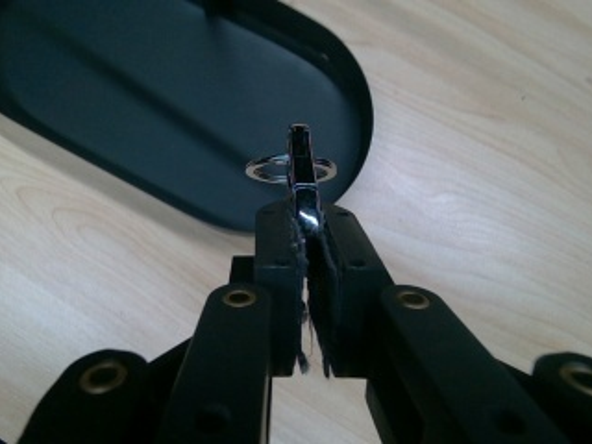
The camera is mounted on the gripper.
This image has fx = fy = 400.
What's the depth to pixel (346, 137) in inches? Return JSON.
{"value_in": 11.2}

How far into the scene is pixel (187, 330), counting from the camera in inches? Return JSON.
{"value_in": 10.3}

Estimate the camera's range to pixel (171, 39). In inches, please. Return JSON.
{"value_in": 11.2}

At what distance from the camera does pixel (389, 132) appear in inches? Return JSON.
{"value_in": 11.5}

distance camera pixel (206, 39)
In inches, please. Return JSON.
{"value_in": 11.3}

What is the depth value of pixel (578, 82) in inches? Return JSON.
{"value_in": 12.1}

